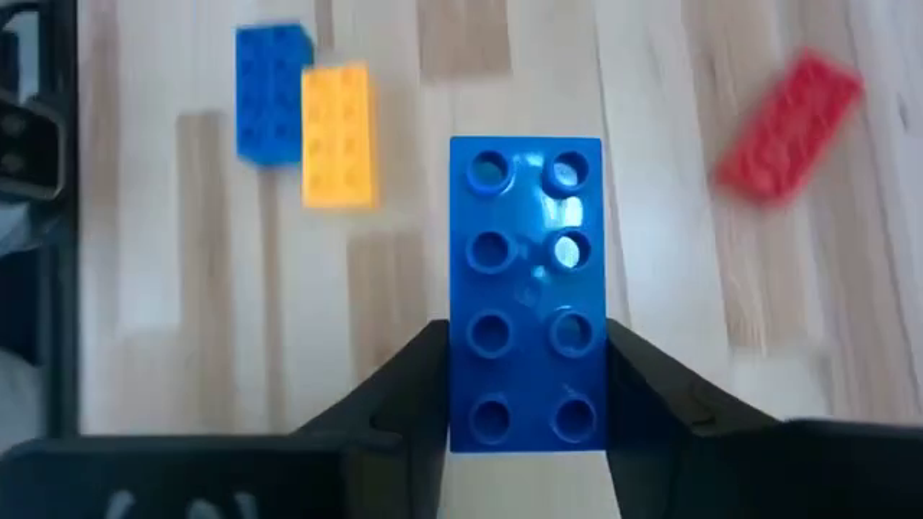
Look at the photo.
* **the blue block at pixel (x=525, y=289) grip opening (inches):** 1.2
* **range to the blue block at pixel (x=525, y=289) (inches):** 3.6
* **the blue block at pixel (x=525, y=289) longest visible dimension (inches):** 2.4
